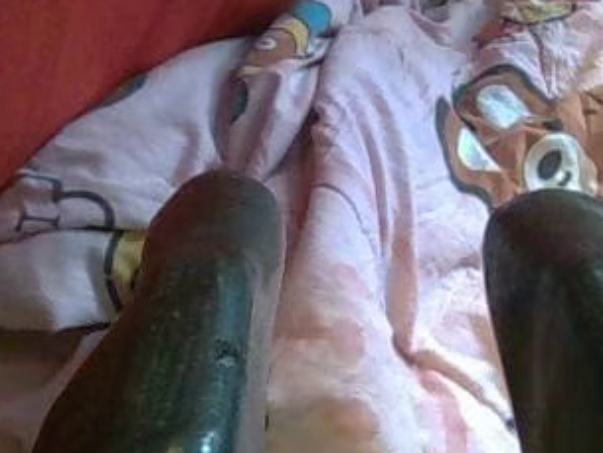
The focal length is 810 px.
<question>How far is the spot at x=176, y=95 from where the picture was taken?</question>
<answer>about 45.2 centimetres</answer>
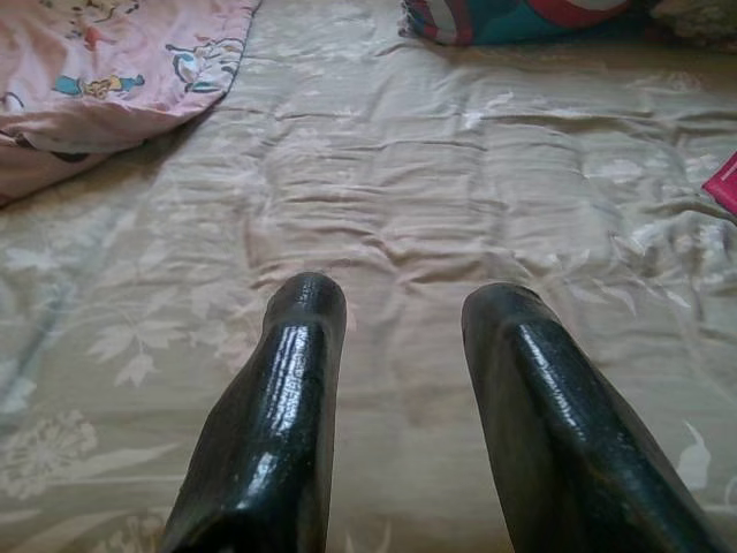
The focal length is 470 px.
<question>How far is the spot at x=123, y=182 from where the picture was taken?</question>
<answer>about 55.7 centimetres</answer>
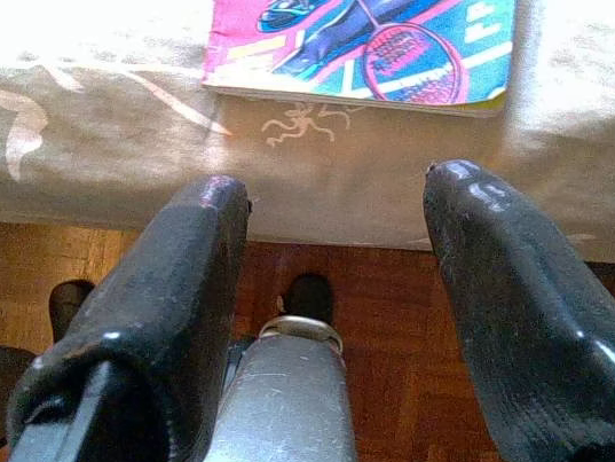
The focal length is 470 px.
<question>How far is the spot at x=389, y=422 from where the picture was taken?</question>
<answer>about 71.2 centimetres</answer>
